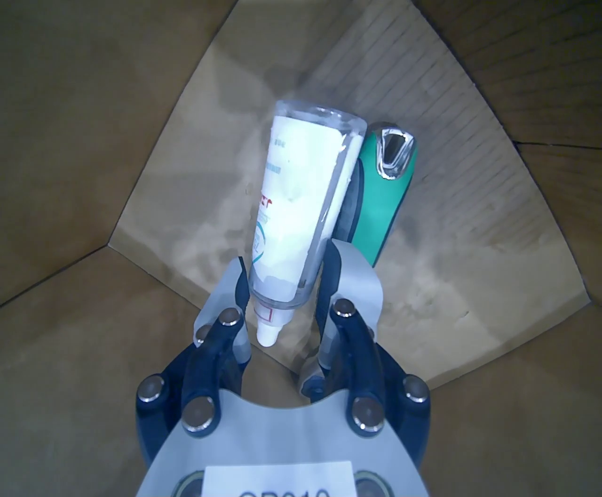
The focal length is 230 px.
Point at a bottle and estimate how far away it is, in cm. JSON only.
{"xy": [314, 144], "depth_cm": 8.6}
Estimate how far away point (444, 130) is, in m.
0.113
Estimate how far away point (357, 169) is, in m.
0.108
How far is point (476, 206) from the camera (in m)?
0.128
